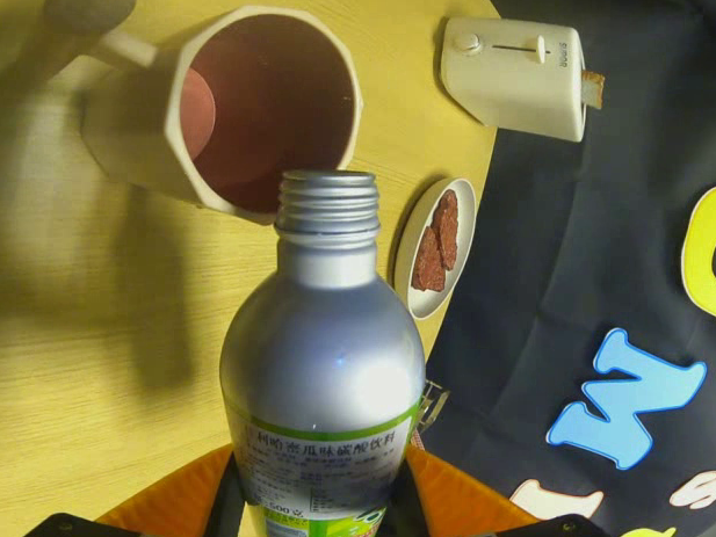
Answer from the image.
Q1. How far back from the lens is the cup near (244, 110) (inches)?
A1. 7.4

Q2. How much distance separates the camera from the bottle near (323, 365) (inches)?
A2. 3.4

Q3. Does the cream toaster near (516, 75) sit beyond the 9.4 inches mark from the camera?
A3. Yes

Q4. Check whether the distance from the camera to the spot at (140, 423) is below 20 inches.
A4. Yes

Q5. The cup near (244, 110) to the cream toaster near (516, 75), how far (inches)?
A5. 12.0

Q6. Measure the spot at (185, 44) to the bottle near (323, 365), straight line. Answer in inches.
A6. 4.5

